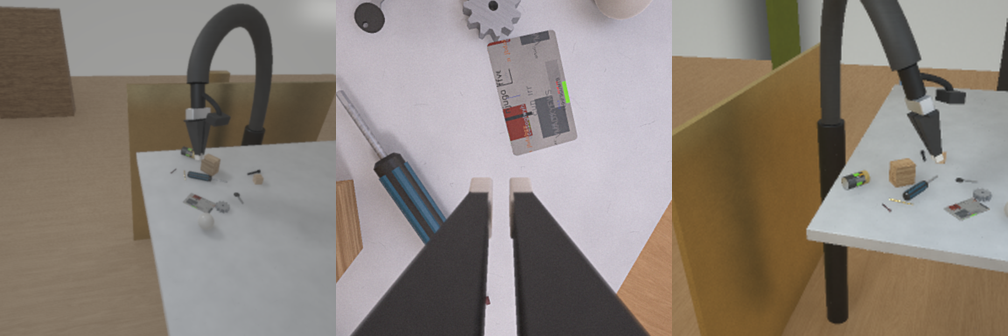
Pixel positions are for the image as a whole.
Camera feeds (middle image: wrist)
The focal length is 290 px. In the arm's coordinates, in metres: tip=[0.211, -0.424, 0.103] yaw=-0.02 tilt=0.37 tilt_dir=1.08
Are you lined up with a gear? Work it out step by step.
Gear: at (494, 1)
Where the gripper would land: (476, 166)
Error right in the image ≈ 0.012 m
Error up in the image ≈ 0.115 m
Image right, in the arm's axes = (cos(yaw), sin(yaw)) = (cos(-0.02), sin(-0.02)) = (1.000, -0.020)
Image up, in the arm's axes = (-sin(yaw), cos(yaw)) = (0.020, 1.000)
Move = error right · image right + error up · image up = 0.012 · (1.000, -0.020) + 0.115 · (0.020, 1.000) = (0.014, 0.115) m
New position = tip + move = (0.211, -0.424) + (0.014, 0.115) = (0.225, -0.309) m
Length of the move = √(0.014² + 0.115²) = 0.116 m
Lined up (within 0.02 m)? 0.116 ≥ 0.02, so no
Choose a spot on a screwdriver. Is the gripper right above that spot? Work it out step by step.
Screwdriver: at (400, 181)
Where the gripper would land: (476, 166)
Error right in the image ≈ -0.053 m
Error up in the image ≈ -0.007 m
Image right, in the arm's axes = (cos(yaw), sin(yaw)) = (cos(-0.02), sin(-0.02)) = (1.000, -0.020)
Image up, in the arm's axes = (-sin(yaw), cos(yaw)) = (0.020, 1.000)
Move = error right · image right + error up · image up = -0.053 · (1.000, -0.020) + (-0.007) · (0.020, 1.000) = (-0.053, -0.006) m
New position = tip + move = (0.211, -0.424) + (-0.053, -0.006) = (0.158, -0.430) m
Length of the move = √((-0.053)² + (-0.006)²) = 0.053 m
Lined up (within 0.02 m)? 0.053 ≥ 0.02, so no
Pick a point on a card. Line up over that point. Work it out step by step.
Card: at (532, 91)
Where the gripper would land: (476, 166)
Error right in the image ≈ 0.043 m
Error up in the image ≈ 0.057 m
Image right, in the arm's axes = (cos(yaw), sin(yaw)) = (cos(-0.02), sin(-0.02)) = (1.000, -0.020)
Image up, in the arm's axes = (-sin(yaw), cos(yaw)) = (0.020, 1.000)
Move = error right · image right + error up · image up = 0.043 · (1.000, -0.020) + 0.057 · (0.020, 1.000) = (0.044, 0.056) m
New position = tip + move = (0.211, -0.424) + (0.044, 0.056) = (0.255, -0.368) m
Length of the move = √(0.044² + 0.056²) = 0.071 m
Lined up before moving (within 0.02 m)? 0.071 ≥ 0.02, so no
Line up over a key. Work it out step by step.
Key: at (373, 7)
Where the gripper would land: (476, 166)
Error right in the image ≈ -0.070 m
Error up in the image ≈ 0.109 m
Image right, in the arm's axes = (cos(yaw), sin(yaw)) = (cos(-0.02), sin(-0.02)) = (1.000, -0.020)
Image up, in the arm's axes = (-sin(yaw), cos(yaw)) = (0.020, 1.000)
Move = error right · image right + error up · image up = -0.070 · (1.000, -0.020) + 0.109 · (0.020, 1.000) = (-0.068, 0.110) m
New position = tip + move = (0.211, -0.424) + (-0.068, 0.110) = (0.143, -0.314) m
Length of the move = √((-0.068)² + 0.110²) = 0.129 m
Lined up before moving (within 0.02 m)? 0.129 ≥ 0.02, so no
